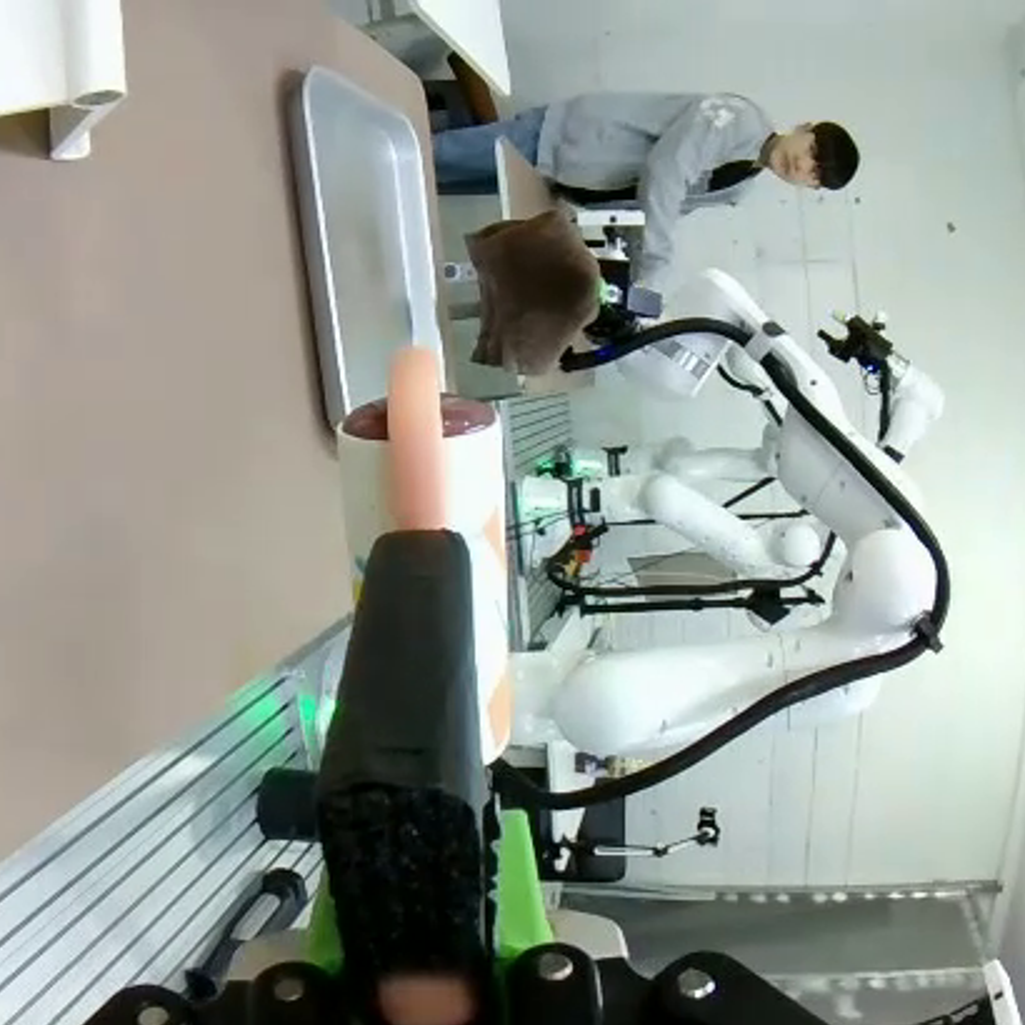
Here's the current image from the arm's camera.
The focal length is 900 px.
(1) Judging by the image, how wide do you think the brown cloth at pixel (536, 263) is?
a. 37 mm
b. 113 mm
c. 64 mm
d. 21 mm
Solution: b.
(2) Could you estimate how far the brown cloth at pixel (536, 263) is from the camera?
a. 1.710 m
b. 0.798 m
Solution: b.
